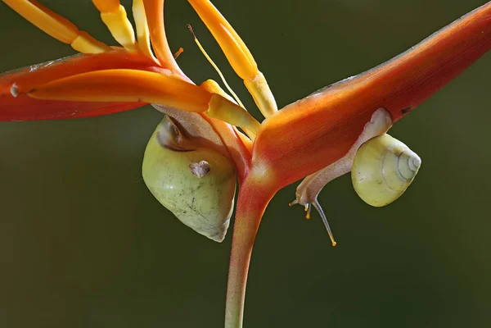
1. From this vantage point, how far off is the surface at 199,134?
around 18.0 centimetres
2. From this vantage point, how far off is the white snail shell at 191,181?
around 17.4 centimetres
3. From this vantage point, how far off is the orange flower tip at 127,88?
around 16.2 centimetres
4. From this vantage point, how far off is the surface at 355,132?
around 16.4 centimetres
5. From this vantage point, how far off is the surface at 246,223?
around 17.6 centimetres
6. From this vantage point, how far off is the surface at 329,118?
around 16.4 centimetres
